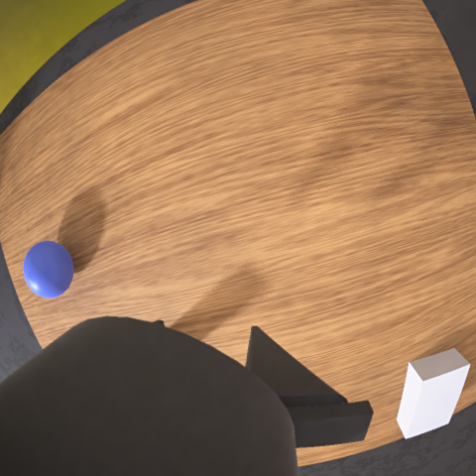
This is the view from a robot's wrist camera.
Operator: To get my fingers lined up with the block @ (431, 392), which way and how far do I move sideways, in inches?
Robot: 6.0in to the right to line up with the block @ (431, 392).
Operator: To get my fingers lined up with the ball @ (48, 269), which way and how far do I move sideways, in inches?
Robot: 4.8in to the left to line up with the ball @ (48, 269).
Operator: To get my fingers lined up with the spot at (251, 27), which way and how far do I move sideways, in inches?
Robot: 0.6in to the right to line up with the spot at (251, 27).
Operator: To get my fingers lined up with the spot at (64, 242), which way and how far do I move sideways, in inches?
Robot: 5.3in to the left to line up with the spot at (64, 242).
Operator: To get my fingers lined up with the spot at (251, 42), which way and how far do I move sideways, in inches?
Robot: 0.6in to the right to line up with the spot at (251, 42).
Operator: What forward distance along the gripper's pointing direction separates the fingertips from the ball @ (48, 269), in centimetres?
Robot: About 2.1cm.
